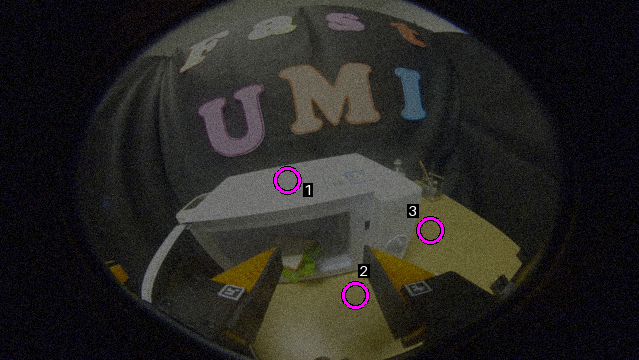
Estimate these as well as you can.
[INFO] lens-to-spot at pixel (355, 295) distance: 260 mm
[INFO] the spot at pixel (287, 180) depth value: 340 mm
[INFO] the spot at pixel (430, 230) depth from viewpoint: 415 mm
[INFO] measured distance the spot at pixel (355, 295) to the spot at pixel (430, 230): 342 mm
